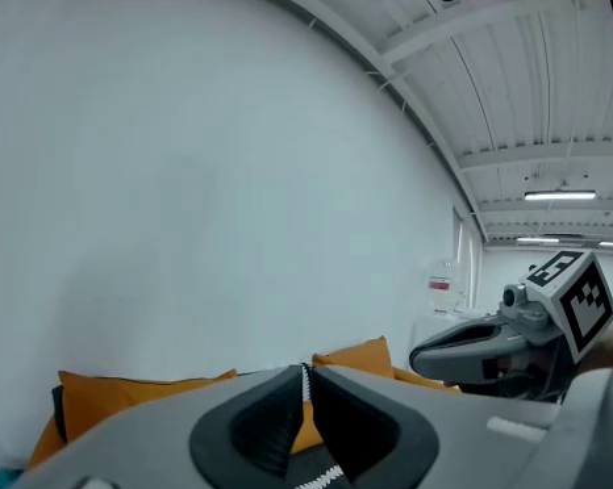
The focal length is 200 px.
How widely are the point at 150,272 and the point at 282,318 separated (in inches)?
20.97

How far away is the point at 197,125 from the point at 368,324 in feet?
4.442

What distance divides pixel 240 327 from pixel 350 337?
670 mm

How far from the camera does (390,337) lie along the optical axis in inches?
52.55

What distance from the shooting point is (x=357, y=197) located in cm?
115.5

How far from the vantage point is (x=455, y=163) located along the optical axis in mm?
2243

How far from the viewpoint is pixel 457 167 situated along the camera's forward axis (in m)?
2.308

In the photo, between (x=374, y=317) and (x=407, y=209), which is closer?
(x=374, y=317)

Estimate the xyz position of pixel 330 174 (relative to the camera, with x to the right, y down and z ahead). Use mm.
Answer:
(127, -374, 1035)

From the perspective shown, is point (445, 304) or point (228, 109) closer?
point (228, 109)

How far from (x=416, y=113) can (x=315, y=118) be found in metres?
1.358

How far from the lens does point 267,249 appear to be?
2.587 feet

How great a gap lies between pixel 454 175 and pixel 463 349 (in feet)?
11.816

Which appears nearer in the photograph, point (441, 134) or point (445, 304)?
point (445, 304)

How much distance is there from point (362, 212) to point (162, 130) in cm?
105.0

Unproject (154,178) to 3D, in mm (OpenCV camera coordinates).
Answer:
(-491, -230, 550)

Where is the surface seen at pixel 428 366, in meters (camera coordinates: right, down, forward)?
(0.108, 0.104, 0.139)

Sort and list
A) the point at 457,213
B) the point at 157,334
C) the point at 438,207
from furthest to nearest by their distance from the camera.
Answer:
the point at 457,213 → the point at 438,207 → the point at 157,334

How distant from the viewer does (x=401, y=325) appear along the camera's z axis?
1.457 metres

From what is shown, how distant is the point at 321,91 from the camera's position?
1.042m

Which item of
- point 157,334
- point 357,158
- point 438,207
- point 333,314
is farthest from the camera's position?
point 438,207

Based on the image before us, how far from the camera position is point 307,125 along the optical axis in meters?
0.957

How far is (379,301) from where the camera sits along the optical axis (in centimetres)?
125.2
